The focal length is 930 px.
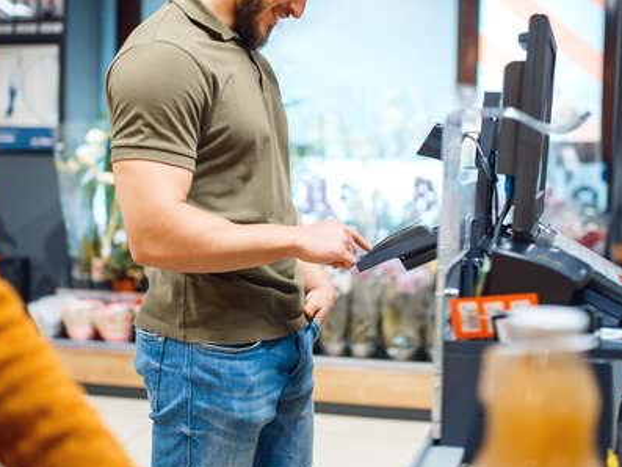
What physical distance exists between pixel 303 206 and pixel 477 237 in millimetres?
2888

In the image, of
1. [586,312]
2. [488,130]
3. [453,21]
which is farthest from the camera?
[453,21]

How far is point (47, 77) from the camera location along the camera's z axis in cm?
514

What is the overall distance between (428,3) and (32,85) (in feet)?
7.45

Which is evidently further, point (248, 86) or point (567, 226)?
point (567, 226)

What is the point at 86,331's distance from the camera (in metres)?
4.64

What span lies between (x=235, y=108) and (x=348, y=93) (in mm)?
3197

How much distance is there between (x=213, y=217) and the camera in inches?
67.0

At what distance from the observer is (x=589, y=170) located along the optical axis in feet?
16.4

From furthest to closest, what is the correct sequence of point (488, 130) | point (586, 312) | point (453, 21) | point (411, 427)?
point (453, 21) > point (411, 427) > point (488, 130) > point (586, 312)

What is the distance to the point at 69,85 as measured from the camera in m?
5.16

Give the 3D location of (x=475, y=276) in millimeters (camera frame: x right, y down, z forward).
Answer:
(266, 70, 1517)

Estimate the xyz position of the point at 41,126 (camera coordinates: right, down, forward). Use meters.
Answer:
(-1.50, -0.60, 5.15)

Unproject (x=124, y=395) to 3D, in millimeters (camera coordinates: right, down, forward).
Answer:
(-907, 788, 4556)

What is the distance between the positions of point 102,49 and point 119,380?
2.15 metres

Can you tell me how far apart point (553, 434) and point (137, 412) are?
3.73 m

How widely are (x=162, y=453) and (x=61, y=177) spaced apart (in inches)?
127

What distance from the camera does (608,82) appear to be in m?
5.05

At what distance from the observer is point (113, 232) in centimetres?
477

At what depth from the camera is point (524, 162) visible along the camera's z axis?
57.1 inches

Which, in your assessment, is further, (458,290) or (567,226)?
(567,226)

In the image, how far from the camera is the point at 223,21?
6.25 feet

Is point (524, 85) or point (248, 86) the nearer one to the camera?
point (524, 85)
